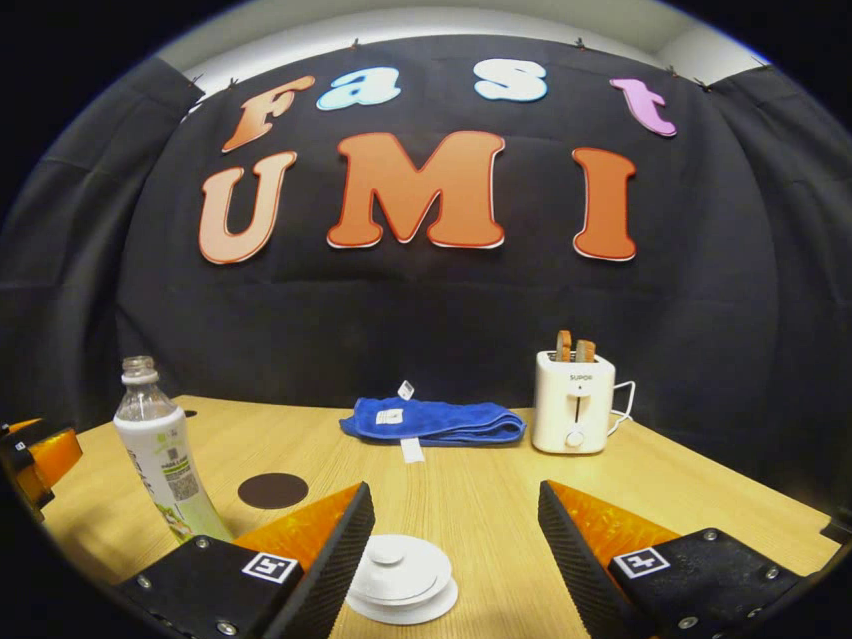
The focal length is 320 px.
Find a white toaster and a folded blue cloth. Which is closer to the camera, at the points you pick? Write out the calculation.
White toaster: at (576, 399), depth ≈ 48.1 cm
Folded blue cloth: at (433, 421), depth ≈ 58.5 cm
Depths: 48.1 < 58.5
Closer: white toaster
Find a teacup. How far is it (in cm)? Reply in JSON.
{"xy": [401, 577], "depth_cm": 16.0}
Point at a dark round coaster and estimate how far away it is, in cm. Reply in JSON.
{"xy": [274, 490], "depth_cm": 32.6}
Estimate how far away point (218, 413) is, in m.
0.591
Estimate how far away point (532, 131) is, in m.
0.611
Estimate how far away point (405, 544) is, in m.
0.190
